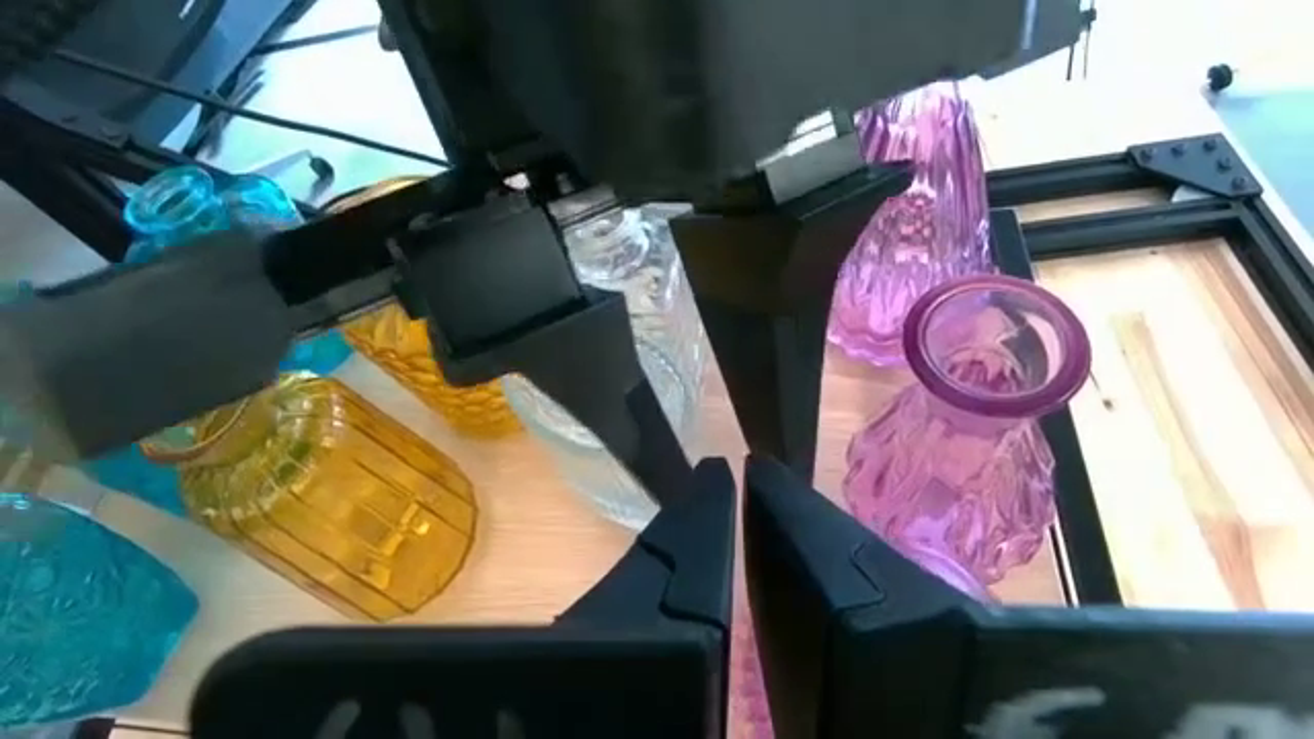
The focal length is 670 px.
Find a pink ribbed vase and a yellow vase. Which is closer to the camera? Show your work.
Pink ribbed vase: at (924, 243), depth ≈ 22.6 cm
Yellow vase: at (317, 483), depth ≈ 19.6 cm
Depths: 19.6 < 22.6
Closer to the camera: yellow vase
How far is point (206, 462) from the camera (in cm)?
18.1
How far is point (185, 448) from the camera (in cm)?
17.7
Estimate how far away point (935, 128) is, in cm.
20.6
